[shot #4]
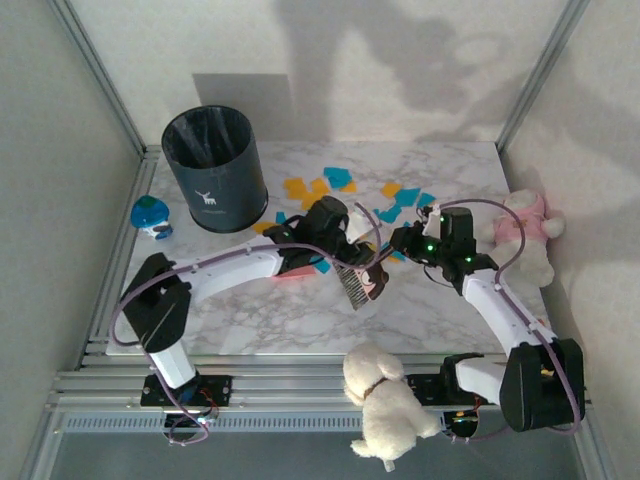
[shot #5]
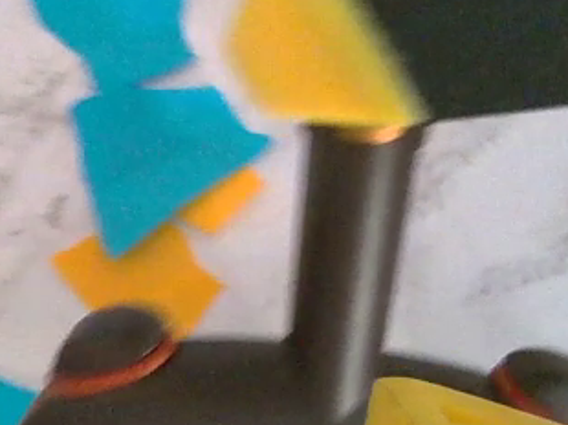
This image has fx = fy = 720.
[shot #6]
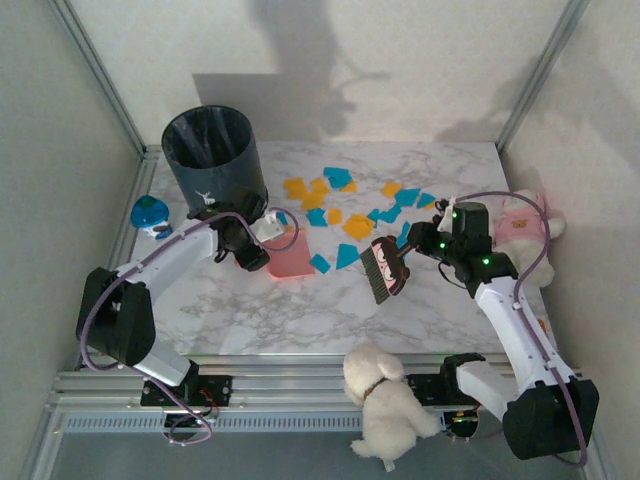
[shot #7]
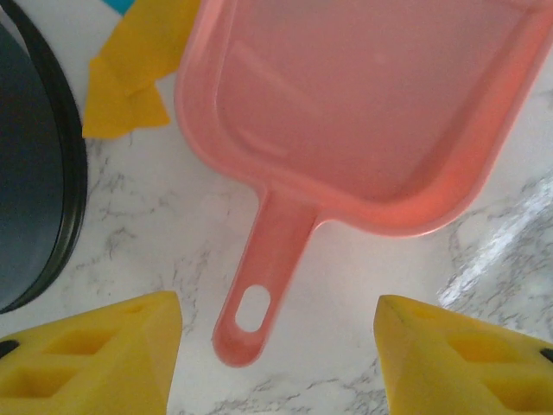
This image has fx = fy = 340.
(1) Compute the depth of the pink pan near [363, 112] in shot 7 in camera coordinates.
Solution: The depth of the pink pan near [363, 112] in shot 7 is 16.4 centimetres.
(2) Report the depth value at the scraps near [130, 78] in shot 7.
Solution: As far as I can tell, the scraps near [130, 78] in shot 7 is 18.3 centimetres from the camera.
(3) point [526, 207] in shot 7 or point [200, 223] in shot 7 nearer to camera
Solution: Comparing how far point [526, 207] in shot 7 and point [200, 223] in shot 7 are from the camera, the nearer is point [526, 207] in shot 7.
